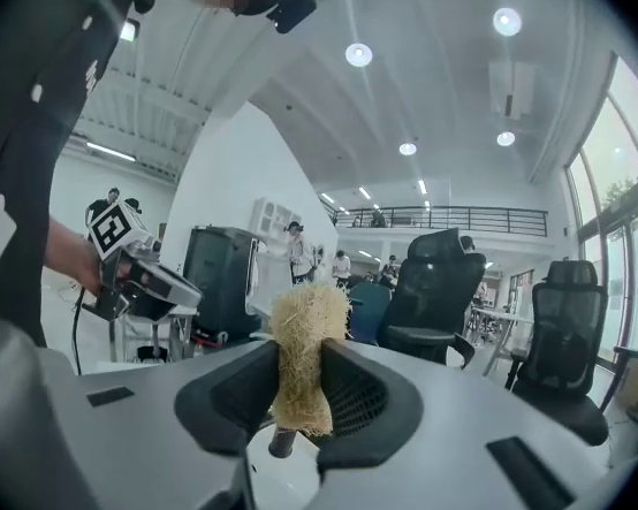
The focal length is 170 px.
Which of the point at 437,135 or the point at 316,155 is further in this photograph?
the point at 316,155

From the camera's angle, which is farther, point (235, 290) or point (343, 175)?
point (343, 175)

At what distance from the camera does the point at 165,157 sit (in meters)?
2.416

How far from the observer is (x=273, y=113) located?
4.797 metres

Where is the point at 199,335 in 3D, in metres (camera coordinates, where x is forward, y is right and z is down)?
(1.209, -1.002, 0.700)

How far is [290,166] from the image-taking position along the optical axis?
3.417 metres

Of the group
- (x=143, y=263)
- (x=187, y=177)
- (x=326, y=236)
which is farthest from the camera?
(x=326, y=236)

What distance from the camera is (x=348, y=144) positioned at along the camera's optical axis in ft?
19.858

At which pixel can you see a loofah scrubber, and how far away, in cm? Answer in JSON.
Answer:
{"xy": [306, 341], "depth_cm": 9.2}

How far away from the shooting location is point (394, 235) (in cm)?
573.7

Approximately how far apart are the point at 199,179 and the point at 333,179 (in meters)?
7.370

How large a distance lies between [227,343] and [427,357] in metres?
1.556

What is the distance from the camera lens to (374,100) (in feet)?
13.184

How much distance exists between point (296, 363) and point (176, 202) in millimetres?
1982

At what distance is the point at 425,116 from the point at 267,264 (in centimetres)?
613.2

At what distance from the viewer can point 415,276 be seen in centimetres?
89.5

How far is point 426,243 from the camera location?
88.0 centimetres

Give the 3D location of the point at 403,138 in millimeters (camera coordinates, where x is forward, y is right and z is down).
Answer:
(5059, 2992, -3969)
